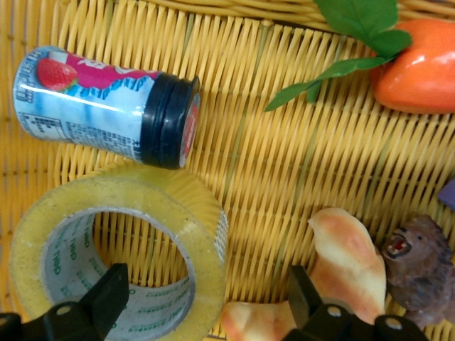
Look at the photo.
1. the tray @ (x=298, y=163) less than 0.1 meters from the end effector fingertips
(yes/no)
Yes.
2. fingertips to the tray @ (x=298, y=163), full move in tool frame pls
Right by 0.053 meters; up by 0.063 meters; forward by 0.013 meters.
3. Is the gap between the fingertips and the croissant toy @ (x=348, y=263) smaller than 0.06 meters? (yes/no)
No.
